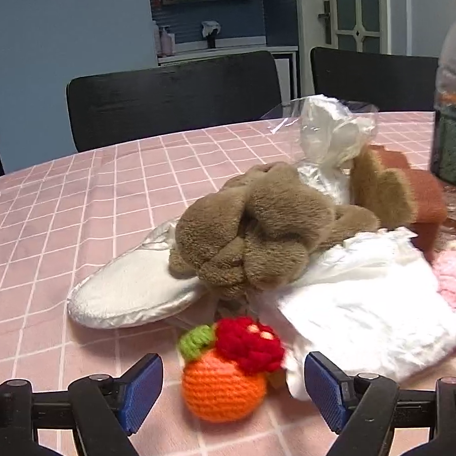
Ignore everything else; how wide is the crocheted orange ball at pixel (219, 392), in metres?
0.037 m
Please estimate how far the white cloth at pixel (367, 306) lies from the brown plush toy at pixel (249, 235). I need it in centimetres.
6.7 cm
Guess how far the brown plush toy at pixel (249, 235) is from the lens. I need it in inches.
7.1 in
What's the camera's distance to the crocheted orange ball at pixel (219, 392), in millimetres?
160 mm
